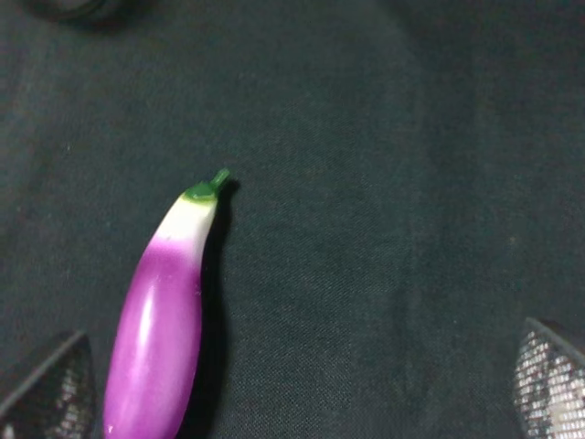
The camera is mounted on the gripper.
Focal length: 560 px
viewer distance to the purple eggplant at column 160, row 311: 32.8 centimeters
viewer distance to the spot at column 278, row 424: 34.6 centimeters
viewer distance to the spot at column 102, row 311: 36.8 centimeters
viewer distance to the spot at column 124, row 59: 45.3 centimeters
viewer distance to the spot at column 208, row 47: 46.3 centimeters
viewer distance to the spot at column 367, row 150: 43.0 centimeters
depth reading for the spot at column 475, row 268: 39.5 centimeters
